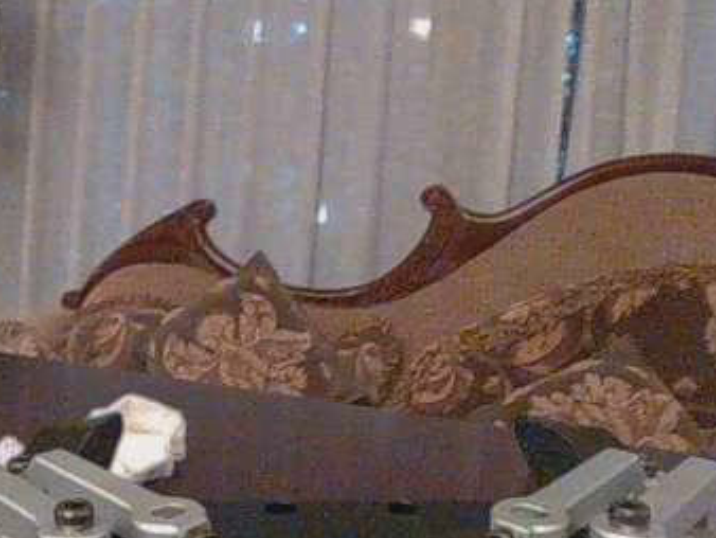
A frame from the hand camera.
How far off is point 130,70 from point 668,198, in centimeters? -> The distance is about 170.4 centimeters.
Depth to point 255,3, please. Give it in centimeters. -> It's 255.1 centimeters away.
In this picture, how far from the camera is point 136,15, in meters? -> I'd say 2.620 meters.
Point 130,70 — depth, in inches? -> Somewhere near 103.9 inches.
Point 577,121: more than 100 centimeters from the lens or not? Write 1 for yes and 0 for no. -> 1
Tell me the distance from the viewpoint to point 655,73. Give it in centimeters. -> 241.7 centimeters.
